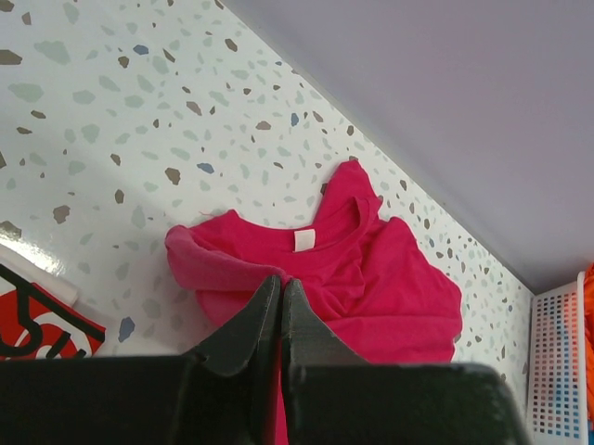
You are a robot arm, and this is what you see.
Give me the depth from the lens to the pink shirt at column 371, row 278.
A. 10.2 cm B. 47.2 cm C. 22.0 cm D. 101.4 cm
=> B. 47.2 cm
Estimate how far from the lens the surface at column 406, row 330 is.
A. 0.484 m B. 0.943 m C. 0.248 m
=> A. 0.484 m
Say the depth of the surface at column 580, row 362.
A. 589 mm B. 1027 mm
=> A. 589 mm
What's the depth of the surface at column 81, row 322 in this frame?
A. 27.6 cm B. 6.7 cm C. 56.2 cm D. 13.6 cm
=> A. 27.6 cm
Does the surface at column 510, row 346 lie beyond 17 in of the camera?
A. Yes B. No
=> A. Yes
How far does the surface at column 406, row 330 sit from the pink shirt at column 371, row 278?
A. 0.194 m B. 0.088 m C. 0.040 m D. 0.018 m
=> B. 0.088 m
